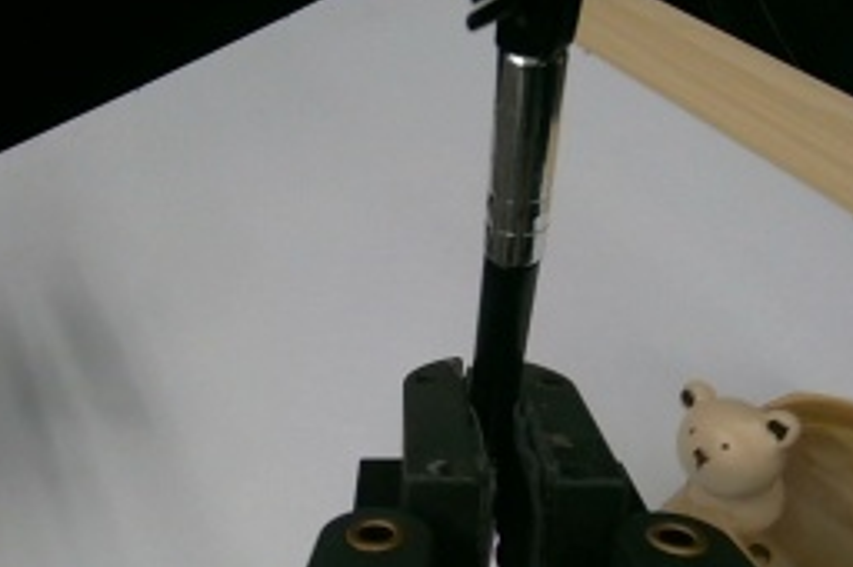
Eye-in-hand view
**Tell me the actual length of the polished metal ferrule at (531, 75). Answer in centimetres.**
2.2 centimeters

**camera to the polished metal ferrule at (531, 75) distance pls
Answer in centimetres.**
6.9 centimeters

